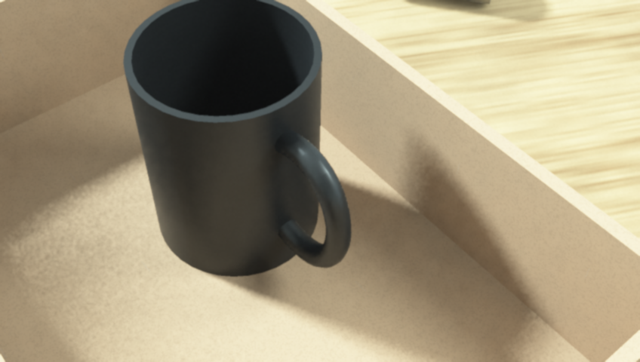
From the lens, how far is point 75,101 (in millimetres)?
425

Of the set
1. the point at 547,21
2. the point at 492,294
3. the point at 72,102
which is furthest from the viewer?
the point at 547,21

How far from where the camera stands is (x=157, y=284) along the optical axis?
1.151ft

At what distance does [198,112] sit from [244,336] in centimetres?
10.7

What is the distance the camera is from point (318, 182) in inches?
11.30

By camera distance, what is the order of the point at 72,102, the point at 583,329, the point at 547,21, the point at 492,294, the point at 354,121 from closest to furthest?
1. the point at 583,329
2. the point at 492,294
3. the point at 354,121
4. the point at 72,102
5. the point at 547,21

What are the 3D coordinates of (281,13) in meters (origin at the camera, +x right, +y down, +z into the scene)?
(-0.016, -0.068, 0.325)

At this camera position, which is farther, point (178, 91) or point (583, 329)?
point (178, 91)

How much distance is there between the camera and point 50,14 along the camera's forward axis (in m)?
0.385

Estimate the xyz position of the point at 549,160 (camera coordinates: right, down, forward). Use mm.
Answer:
(117, -11, 408)

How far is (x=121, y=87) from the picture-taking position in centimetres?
43.3

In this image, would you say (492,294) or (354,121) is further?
(354,121)

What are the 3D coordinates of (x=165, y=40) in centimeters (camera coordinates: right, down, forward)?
(-6.4, -5.8, 32.9)

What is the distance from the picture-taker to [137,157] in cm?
40.0

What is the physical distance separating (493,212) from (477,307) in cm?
4.4

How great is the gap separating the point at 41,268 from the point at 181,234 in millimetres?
69

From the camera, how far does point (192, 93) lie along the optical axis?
1.181ft

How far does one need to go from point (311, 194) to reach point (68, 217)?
0.119 metres

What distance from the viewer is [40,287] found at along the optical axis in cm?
34.9

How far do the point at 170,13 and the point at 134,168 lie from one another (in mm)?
100

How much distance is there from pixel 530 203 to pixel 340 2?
0.227 meters

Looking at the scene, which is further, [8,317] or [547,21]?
[547,21]

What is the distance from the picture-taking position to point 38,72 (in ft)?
1.316
